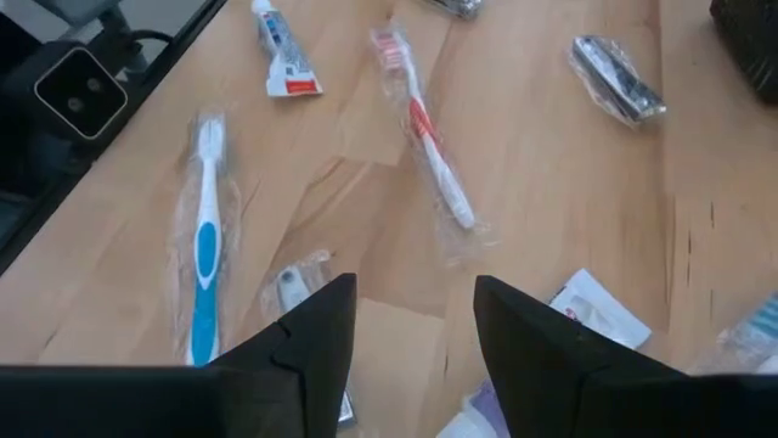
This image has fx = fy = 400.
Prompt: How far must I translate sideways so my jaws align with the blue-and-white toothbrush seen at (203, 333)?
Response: Around 95 millimetres left.

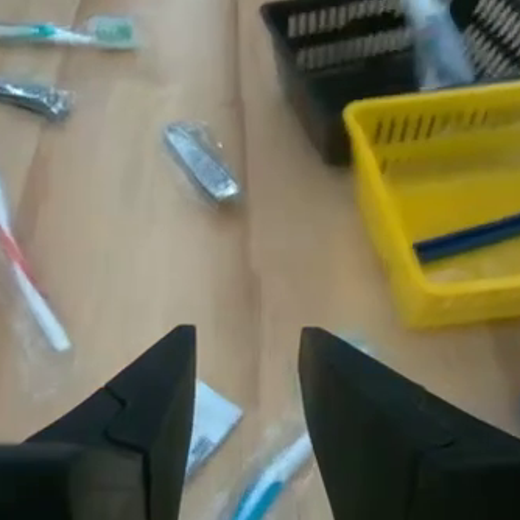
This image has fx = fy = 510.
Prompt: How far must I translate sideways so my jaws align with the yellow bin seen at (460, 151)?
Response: Around 126 millimetres right.

